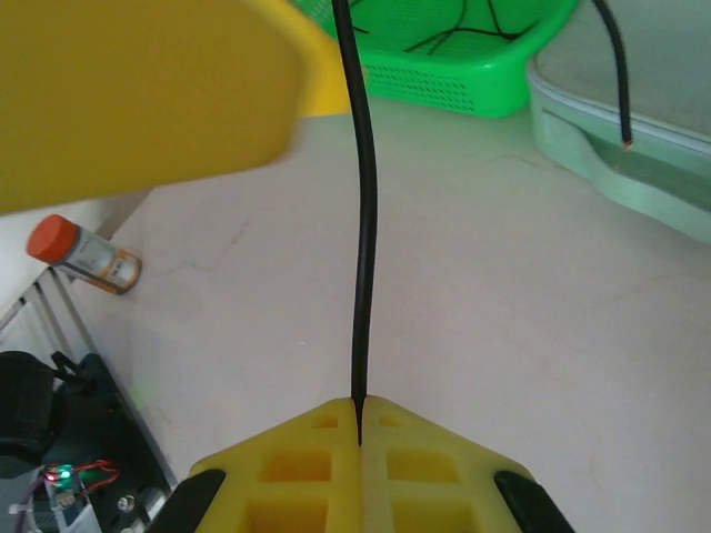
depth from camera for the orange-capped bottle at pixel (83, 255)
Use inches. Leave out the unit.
18.6
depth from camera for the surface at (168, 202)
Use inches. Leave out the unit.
22.7
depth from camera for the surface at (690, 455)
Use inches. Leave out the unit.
9.8
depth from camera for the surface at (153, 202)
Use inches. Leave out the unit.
23.3
